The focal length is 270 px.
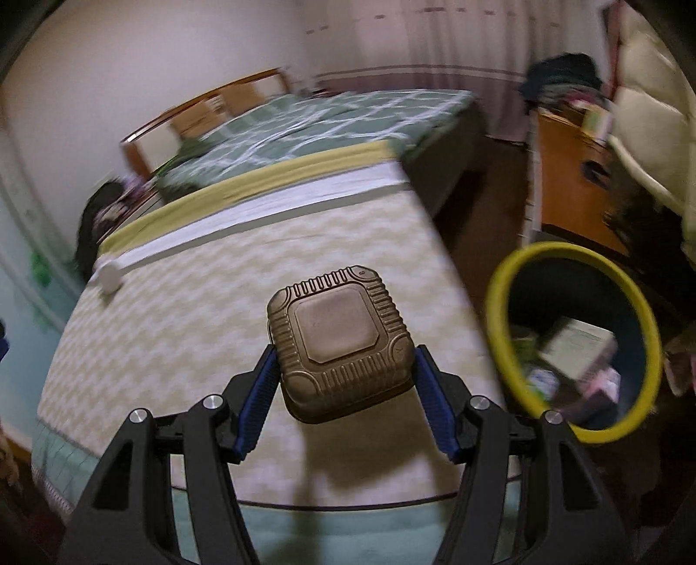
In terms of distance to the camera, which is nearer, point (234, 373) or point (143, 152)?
point (234, 373)

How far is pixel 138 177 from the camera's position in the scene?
1.64 metres

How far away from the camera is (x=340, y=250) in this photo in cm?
24.6

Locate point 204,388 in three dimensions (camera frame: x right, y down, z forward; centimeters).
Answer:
(-10.8, 8.0, 17.4)

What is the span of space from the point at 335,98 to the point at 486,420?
2465mm

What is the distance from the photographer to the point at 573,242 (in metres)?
0.43

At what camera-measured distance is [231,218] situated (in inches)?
13.37

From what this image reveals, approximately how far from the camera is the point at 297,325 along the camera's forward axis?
0.12m

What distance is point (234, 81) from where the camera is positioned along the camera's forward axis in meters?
2.02

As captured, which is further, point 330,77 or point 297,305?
point 330,77

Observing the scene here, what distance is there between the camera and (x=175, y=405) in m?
0.17

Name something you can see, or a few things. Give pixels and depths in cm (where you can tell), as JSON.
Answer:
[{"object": "ribbed brown square container", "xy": [342, 339], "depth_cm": 11.4}, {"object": "zigzag bedspread", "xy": [218, 313], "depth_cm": 22.4}, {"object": "yellow-rimmed bin", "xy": [574, 343]}]

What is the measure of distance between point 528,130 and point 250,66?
301.5 centimetres

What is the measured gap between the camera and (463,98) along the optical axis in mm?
1365

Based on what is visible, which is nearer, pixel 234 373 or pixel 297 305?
pixel 297 305

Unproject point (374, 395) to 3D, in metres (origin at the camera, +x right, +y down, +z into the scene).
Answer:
(0.013, 0.049, 0.110)

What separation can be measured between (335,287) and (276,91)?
326.8cm

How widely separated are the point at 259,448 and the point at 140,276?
0.32m
